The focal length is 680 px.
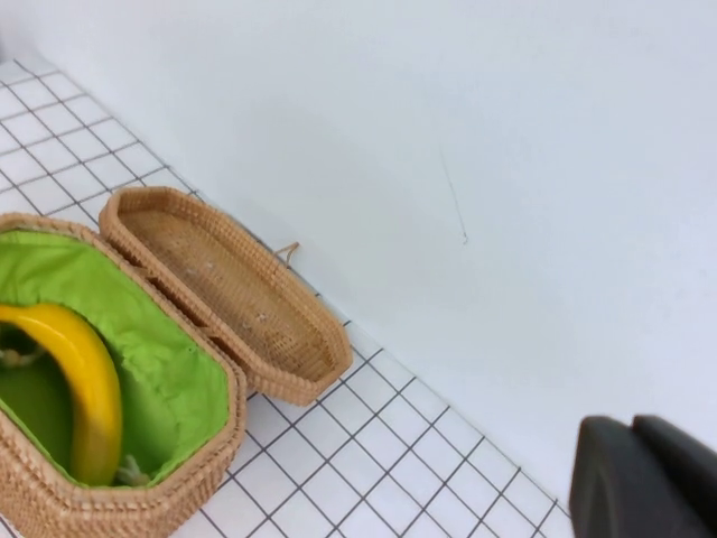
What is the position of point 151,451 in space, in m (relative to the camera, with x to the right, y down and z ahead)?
(-0.165, 0.136, 0.553)

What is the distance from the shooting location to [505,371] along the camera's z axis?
675 mm

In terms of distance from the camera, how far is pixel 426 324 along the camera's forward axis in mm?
711

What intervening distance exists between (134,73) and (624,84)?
1.841ft

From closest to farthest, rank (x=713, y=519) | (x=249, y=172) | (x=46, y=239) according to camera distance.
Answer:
(x=713, y=519) < (x=46, y=239) < (x=249, y=172)

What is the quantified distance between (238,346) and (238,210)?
255 mm

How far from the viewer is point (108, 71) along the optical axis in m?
0.828

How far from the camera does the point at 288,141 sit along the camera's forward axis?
0.703m

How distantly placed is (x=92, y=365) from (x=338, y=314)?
0.311 m

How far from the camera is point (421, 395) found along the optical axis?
0.749 metres

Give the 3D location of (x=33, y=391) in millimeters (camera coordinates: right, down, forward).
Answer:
(-260, 87, 551)

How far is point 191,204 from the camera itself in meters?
0.714

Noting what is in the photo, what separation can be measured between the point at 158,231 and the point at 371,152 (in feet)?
0.742

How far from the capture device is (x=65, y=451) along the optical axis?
0.538 metres

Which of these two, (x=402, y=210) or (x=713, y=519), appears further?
(x=402, y=210)

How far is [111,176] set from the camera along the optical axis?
31.65 inches

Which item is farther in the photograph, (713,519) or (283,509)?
(283,509)

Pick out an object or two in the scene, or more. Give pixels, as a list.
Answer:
- basket (224, 419)
